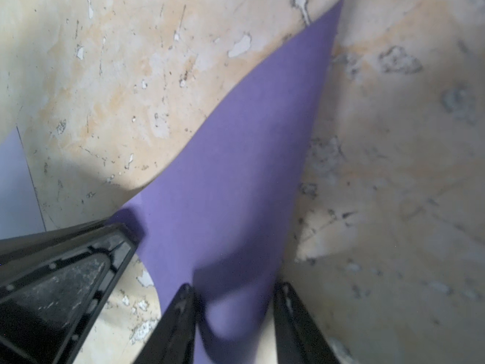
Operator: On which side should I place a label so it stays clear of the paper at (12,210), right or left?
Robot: right
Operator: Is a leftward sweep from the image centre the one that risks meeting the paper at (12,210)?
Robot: yes
